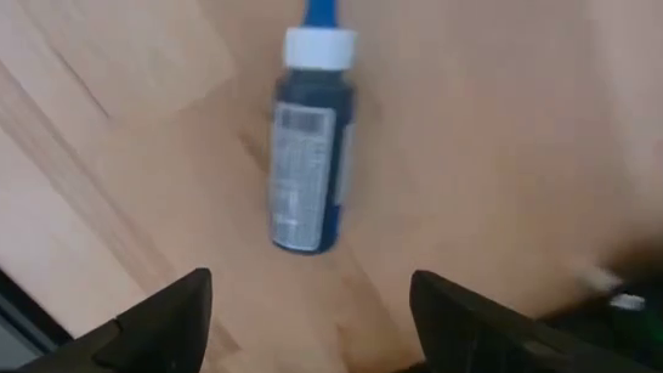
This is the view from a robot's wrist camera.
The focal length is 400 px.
[INFO] distance, fingertips to the white cap: 8 centimetres.
